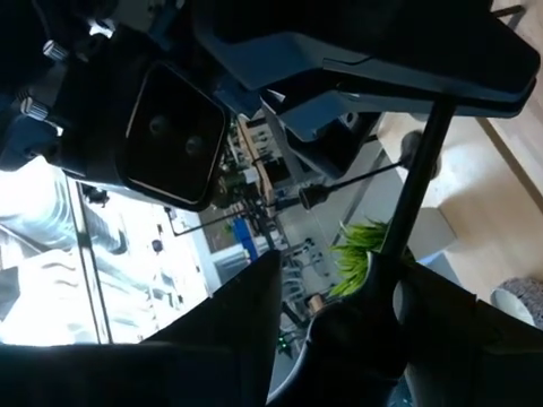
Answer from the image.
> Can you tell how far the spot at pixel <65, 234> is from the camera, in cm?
Roughly 356.9 centimeters from the viewpoint.
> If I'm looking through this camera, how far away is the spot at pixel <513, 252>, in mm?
It's roughly 382 millimeters from the lens.
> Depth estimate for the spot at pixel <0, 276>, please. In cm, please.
It's about 287.9 centimeters away.
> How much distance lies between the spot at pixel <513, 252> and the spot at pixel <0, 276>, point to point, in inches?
Best guess: 133.7 inches.
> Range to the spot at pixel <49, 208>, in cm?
About 361.7 centimeters from the camera.
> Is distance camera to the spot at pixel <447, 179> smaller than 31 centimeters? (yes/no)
no
